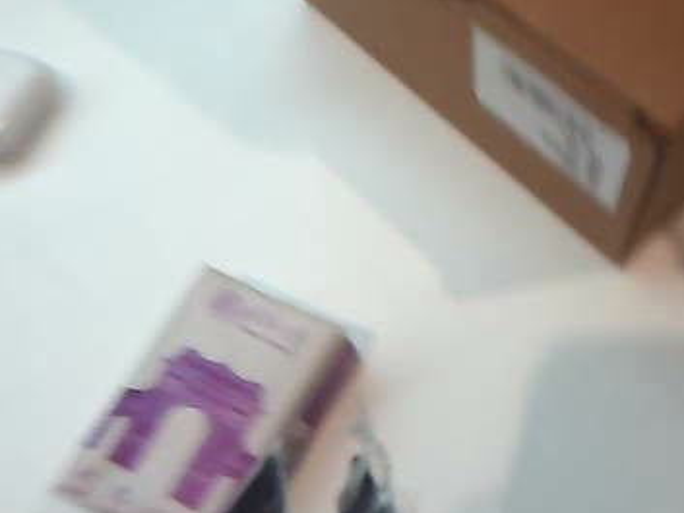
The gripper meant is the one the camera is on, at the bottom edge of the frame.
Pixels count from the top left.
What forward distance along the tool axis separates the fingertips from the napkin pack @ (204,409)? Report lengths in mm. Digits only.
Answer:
114
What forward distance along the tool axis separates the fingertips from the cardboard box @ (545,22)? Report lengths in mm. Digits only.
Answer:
157
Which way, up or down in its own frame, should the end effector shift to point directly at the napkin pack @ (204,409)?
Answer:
down
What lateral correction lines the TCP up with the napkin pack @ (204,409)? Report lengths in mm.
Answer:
48 left
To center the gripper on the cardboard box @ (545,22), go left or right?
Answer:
right
